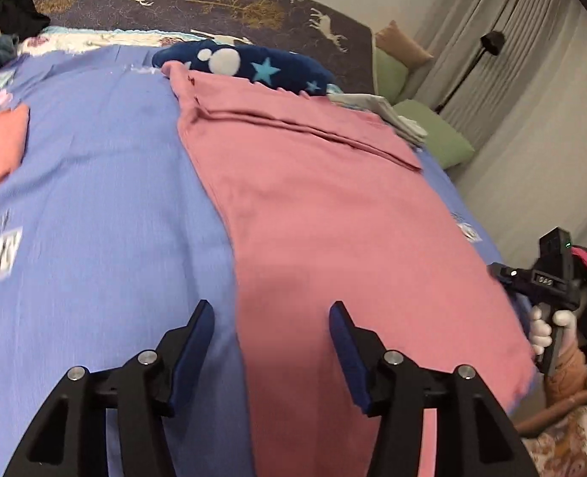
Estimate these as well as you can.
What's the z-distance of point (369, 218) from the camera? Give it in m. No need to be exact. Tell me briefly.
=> Point (369, 218) lies at roughly 0.22 m from the camera.
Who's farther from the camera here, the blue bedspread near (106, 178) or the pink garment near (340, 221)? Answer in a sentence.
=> Given the blue bedspread near (106, 178) and the pink garment near (340, 221), the farther one from the lens is the pink garment.
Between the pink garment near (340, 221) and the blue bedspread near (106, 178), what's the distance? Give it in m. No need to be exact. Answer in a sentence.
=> The distance from the pink garment near (340, 221) to the blue bedspread near (106, 178) is 0.17 m.
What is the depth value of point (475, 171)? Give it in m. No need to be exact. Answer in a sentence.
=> The estimated depth of point (475, 171) from the camera is 1.19 m.
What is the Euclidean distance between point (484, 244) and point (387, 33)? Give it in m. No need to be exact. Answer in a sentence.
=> Taking depth into account, point (484, 244) and point (387, 33) are 1.46 m apart.
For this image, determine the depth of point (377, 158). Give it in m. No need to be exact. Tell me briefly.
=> Point (377, 158) sits 0.35 m from the camera.
